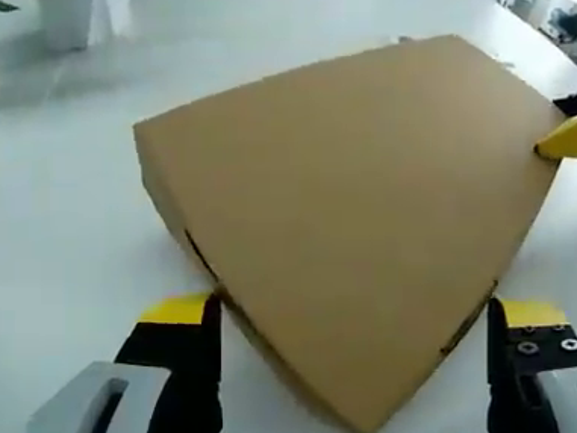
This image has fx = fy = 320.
(1) distance camera pixel x=105, y=259
Answer in a sentence.
Solution: Its depth is about 7.5 inches.
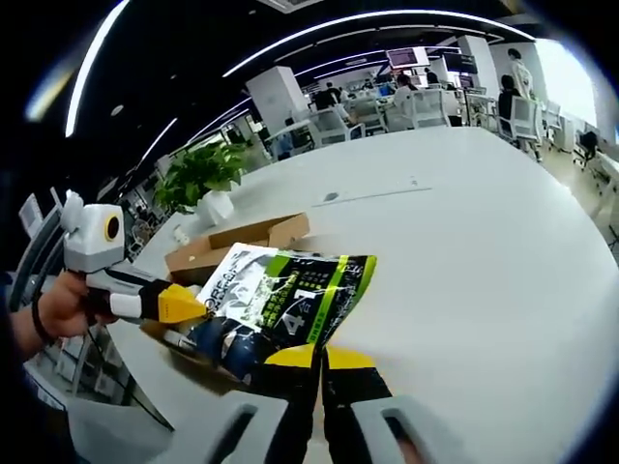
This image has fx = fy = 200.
(2) distance camera the white bench at x=464, y=241
Answer in a sentence.
Solution: Its depth is about 10.2 inches.
